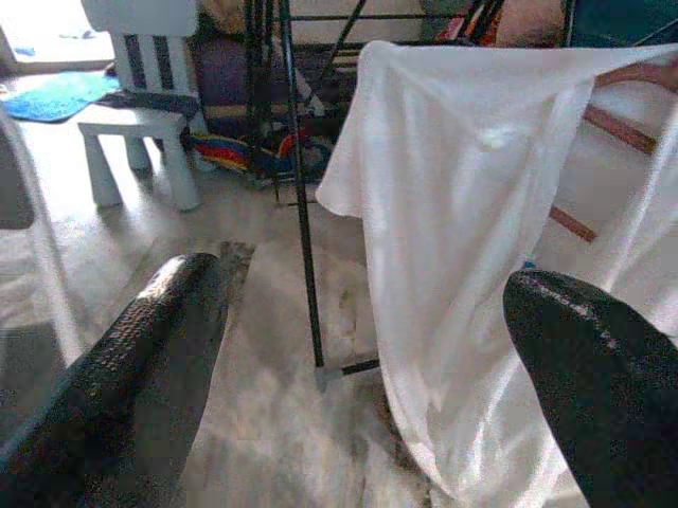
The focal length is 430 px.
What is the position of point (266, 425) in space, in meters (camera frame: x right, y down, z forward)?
(-0.147, 0.339, 0.844)

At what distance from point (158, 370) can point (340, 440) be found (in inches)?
33.08

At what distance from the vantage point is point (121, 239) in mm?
1221

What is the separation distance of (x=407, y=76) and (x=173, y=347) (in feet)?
1.231

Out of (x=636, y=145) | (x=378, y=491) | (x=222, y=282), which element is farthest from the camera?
(x=378, y=491)

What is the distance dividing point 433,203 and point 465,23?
90.6 cm

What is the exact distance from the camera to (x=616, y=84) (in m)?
0.282

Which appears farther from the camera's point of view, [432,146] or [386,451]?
[386,451]

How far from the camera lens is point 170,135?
120.2 cm

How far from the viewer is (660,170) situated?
252 millimetres

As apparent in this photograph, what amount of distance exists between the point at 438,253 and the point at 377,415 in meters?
0.541

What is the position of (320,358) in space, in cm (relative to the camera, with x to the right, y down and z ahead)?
(-4.3, 21.5, 88.1)

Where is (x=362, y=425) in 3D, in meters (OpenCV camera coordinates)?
(0.042, 0.344, 0.858)

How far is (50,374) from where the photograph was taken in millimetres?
467

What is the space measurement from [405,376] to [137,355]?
20.79 inches

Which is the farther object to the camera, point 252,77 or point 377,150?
point 252,77

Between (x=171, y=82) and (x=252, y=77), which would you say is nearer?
(x=252, y=77)

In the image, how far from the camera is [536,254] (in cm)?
37.1

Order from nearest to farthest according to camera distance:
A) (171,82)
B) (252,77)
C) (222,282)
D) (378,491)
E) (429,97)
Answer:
(222,282)
(429,97)
(378,491)
(252,77)
(171,82)

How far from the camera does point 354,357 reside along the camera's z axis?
0.982 m

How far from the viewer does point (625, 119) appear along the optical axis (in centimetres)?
28.3

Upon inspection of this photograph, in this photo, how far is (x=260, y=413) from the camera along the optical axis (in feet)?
2.834

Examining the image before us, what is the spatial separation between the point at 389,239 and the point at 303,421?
531mm
